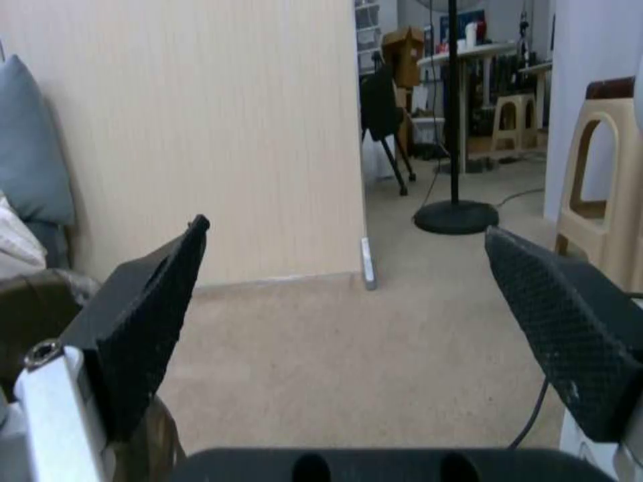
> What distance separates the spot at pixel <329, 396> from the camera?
About 72.5 centimetres from the camera.
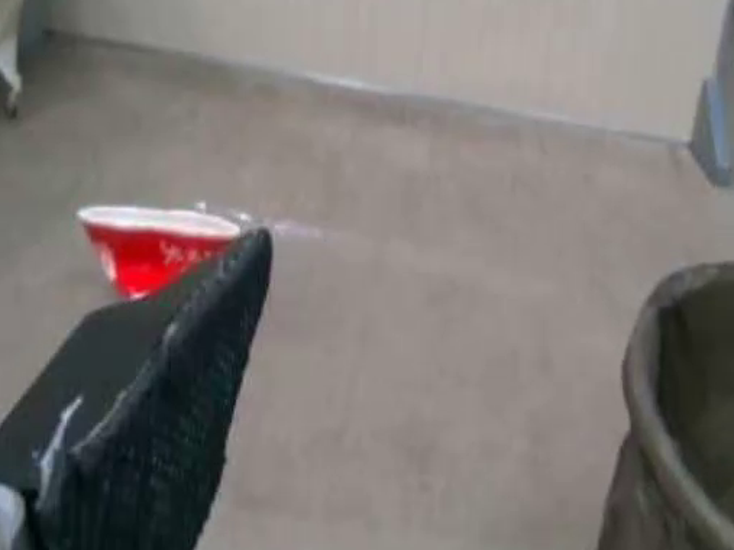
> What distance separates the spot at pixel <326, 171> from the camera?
About 104.1 centimetres from the camera.
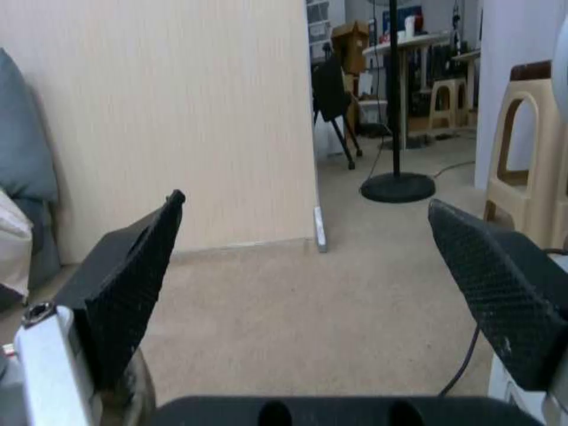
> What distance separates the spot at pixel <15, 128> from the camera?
About 108.1 centimetres from the camera.
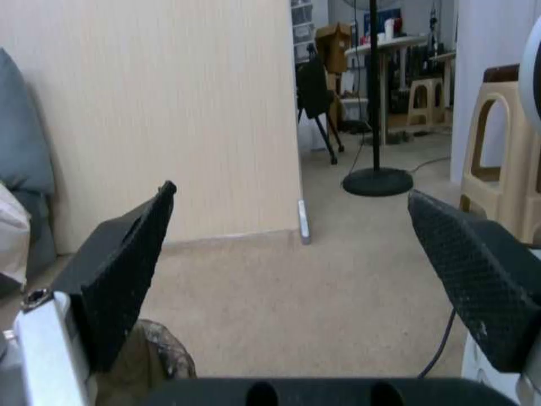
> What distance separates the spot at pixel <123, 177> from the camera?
About 122.8 centimetres from the camera.
